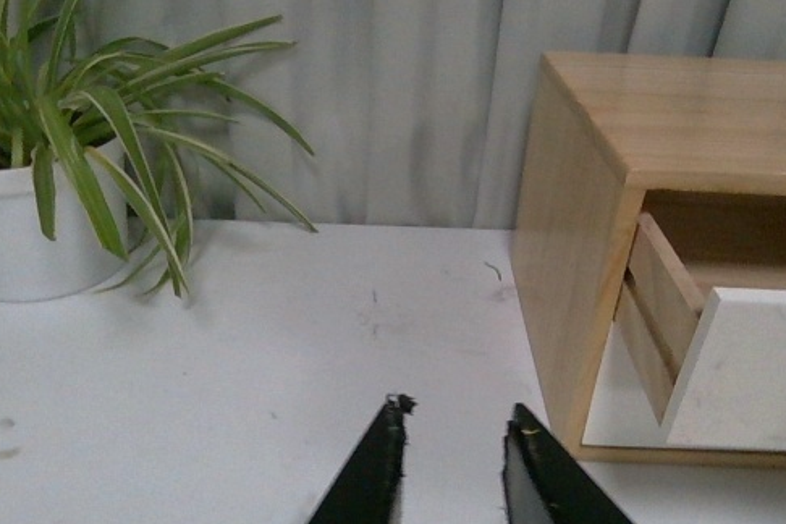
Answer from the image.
Measured against the claw, the drawer located at (x=778, y=359) lies right.
The approach depth from the fingertips to the drawer located at (x=778, y=359) is about 123 mm.
